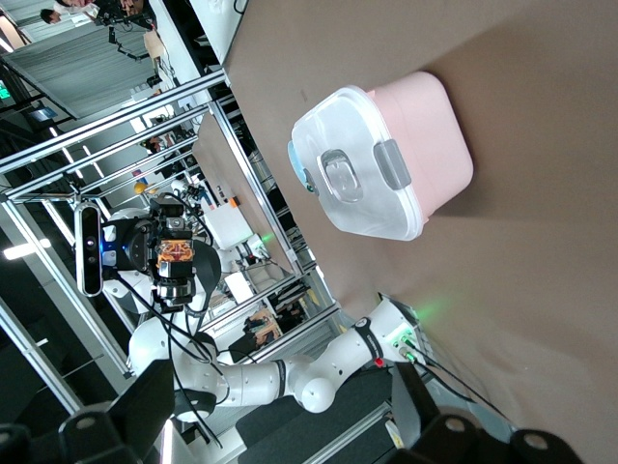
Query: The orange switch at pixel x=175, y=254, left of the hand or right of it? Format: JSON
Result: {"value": "left"}
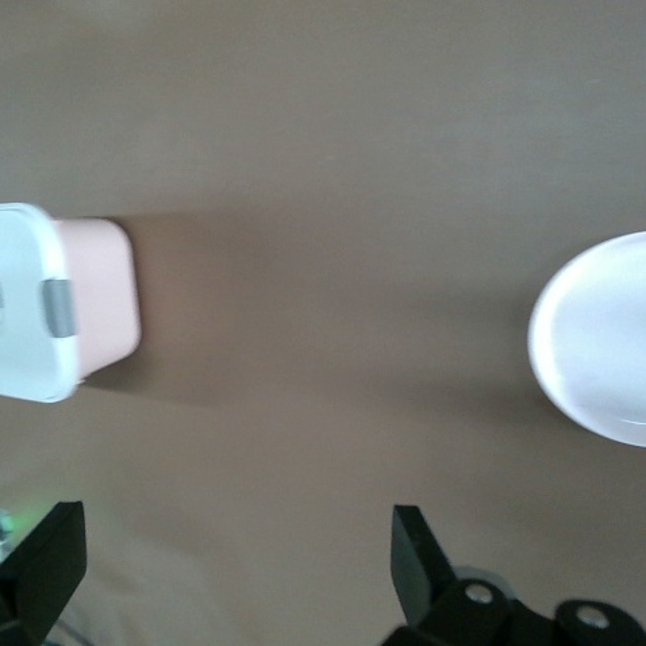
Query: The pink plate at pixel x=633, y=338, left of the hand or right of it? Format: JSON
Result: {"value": "right"}
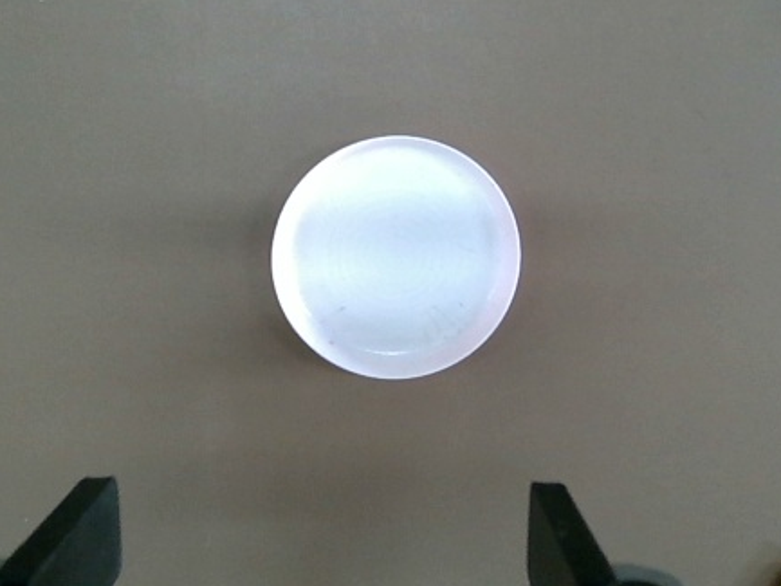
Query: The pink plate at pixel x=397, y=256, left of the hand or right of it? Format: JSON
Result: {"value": "right"}
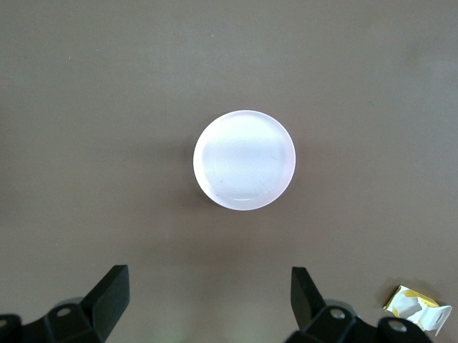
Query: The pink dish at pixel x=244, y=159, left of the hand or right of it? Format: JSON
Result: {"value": "right"}
